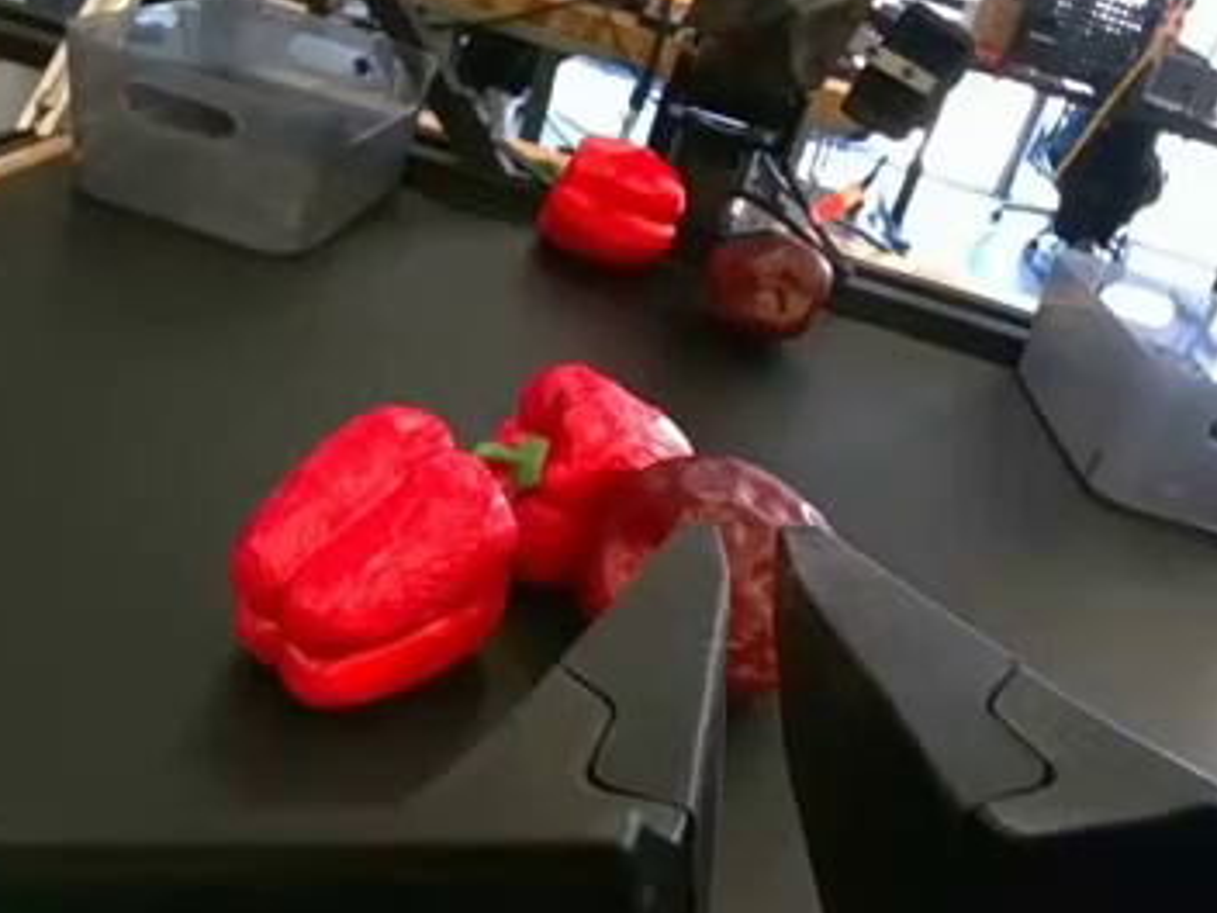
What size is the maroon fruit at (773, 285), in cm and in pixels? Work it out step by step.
True size ~ 6.8 cm
Edges: (707, 285), (828, 285)
Size in pixels = 828 - 707 = 121 px
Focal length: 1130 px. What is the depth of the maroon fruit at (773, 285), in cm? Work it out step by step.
Depth = focal length * true size / size in pixels = 1130 * 6.8 / 121 = 63.5 cm
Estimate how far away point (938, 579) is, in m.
0.471
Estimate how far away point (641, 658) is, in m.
0.077
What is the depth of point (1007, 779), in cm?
6.2
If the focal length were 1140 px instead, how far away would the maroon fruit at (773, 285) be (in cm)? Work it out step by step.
Depth = focal length * true size / size in pixels = 1140 * 6.8 / 121 = 64.1 cm
